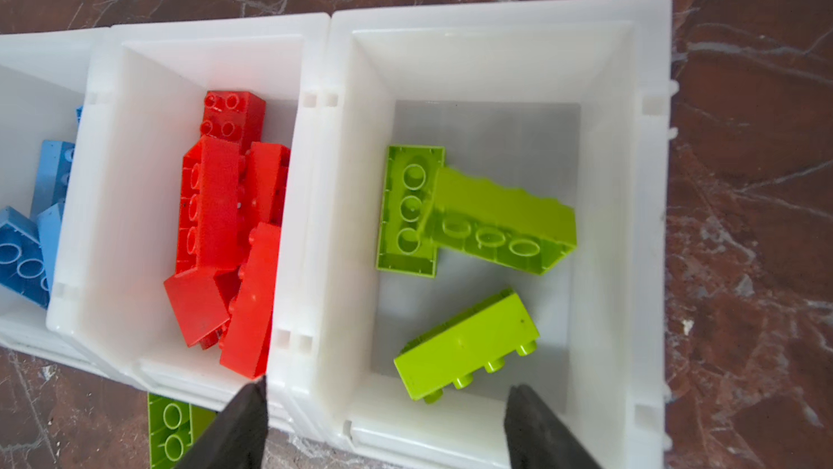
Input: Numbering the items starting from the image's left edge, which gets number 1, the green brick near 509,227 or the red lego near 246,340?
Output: the red lego
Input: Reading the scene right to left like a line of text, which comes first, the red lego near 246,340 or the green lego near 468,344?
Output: the green lego
